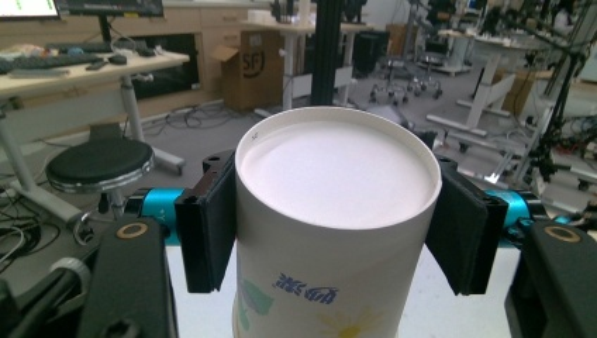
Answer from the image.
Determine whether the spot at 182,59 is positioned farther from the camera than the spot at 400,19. no
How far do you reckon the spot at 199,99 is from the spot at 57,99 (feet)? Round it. Around 4 feet.
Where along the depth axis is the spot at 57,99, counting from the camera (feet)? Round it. Estimated at 5 feet.
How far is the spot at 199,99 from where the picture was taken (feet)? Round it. Roughly 9 feet.
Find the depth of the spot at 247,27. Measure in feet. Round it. Somewhere near 8 feet.
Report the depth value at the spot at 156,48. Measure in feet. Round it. It's 5 feet away.
